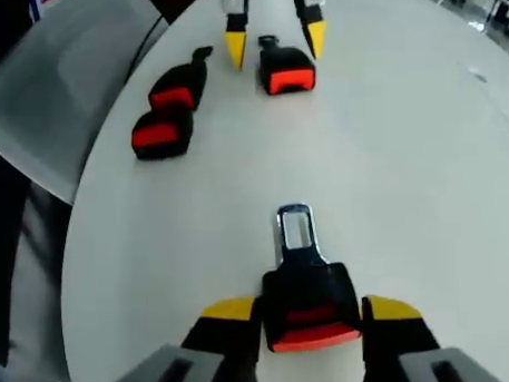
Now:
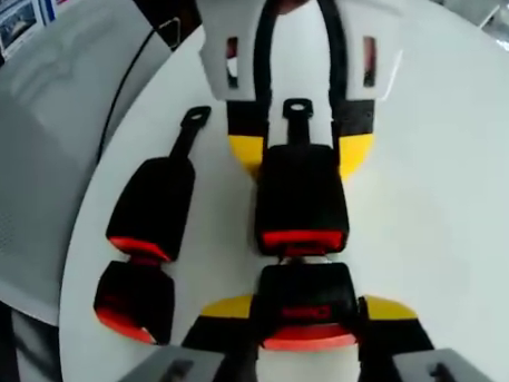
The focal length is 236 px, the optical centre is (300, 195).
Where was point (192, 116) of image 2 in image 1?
[199, 51]
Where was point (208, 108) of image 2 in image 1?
[211, 47]
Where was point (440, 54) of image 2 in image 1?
[387, 16]
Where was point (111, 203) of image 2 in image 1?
[139, 101]
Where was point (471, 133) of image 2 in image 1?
[403, 56]
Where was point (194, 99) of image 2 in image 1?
[197, 45]
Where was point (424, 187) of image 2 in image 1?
[361, 75]
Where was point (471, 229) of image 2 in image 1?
[400, 97]
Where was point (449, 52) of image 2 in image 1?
[396, 15]
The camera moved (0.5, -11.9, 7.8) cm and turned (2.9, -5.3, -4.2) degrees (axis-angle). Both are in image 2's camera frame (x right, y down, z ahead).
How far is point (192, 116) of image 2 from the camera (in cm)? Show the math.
In image 1: (199, 51)
Lens distortion: too large to triangulate
Estimated depth ≈ 21.2 cm
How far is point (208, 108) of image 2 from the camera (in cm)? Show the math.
In image 1: (211, 47)
Lens distortion: too large to triangulate
Estimated depth ≈ 21.5 cm
